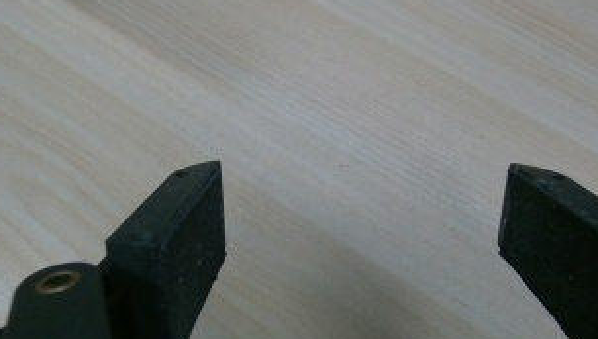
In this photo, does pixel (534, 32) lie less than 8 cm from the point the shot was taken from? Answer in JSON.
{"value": false}
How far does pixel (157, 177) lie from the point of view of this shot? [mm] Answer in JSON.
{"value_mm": 148}
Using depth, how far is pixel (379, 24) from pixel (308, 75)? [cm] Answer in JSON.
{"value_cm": 3.9}
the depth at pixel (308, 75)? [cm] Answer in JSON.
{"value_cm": 16.4}
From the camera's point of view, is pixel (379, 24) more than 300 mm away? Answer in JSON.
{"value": false}
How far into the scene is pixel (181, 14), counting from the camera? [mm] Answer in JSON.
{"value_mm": 176}
